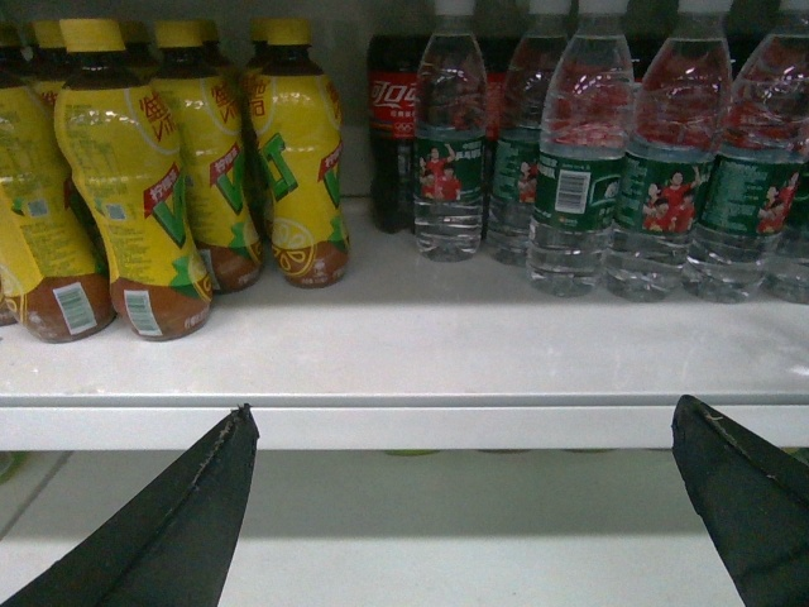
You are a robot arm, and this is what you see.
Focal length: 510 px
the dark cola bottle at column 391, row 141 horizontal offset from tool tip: Left by 3 centimeters.
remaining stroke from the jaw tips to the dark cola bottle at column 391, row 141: 43 centimeters.
